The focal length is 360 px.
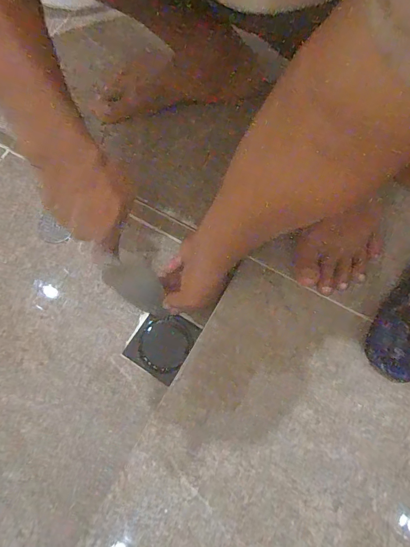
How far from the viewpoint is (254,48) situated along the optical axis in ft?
1.32

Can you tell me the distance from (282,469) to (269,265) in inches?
9.66

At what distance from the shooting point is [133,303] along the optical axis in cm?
57.6

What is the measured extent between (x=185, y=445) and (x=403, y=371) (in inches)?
10.53

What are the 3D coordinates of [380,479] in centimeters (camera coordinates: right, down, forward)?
(20.0, 23.4, 41.0)

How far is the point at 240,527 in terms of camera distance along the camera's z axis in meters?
0.40

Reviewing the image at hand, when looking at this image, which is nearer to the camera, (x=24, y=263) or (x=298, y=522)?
(x=298, y=522)

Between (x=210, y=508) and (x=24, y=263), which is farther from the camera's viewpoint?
(x=24, y=263)

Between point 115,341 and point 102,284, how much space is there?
0.09 metres

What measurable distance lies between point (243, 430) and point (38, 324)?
1.163ft

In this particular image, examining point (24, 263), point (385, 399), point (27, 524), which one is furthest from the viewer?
point (24, 263)

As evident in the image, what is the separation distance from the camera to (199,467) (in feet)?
1.38

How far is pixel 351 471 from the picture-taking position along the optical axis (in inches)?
16.25

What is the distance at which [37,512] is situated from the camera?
19.31 inches

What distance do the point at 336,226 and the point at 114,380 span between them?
38.5 cm

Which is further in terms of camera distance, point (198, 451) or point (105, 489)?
point (105, 489)

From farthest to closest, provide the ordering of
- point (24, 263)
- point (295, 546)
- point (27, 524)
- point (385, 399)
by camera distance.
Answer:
point (24, 263) > point (27, 524) > point (385, 399) > point (295, 546)

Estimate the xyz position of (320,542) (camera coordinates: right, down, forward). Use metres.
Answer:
(0.126, 0.293, 0.393)

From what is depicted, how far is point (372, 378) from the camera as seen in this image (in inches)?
17.56

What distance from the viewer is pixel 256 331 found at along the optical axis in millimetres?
469

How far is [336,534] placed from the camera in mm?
395

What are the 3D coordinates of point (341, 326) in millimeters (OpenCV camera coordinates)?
(176, 68, 465)

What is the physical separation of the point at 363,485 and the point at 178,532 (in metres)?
0.21
